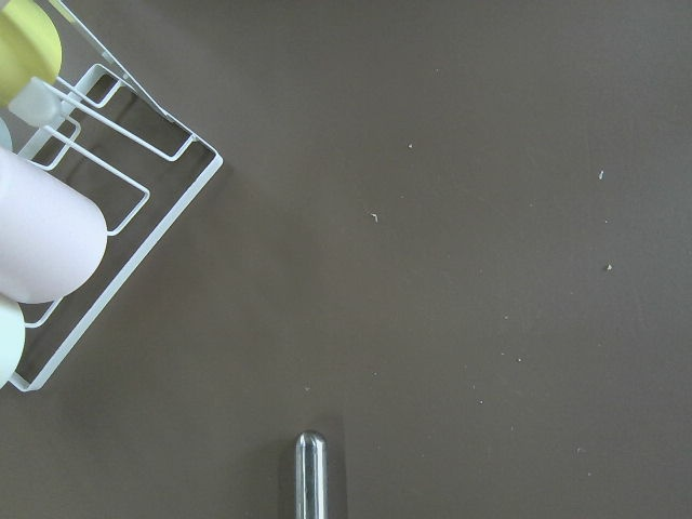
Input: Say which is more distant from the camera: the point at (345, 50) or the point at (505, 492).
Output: the point at (345, 50)
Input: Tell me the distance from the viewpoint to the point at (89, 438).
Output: ~37.0cm
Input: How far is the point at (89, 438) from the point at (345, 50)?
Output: ~35.9cm
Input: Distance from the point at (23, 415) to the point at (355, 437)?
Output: ~24.8cm
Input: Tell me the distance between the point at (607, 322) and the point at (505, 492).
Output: ~14.2cm
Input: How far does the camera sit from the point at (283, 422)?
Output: ~36.6cm
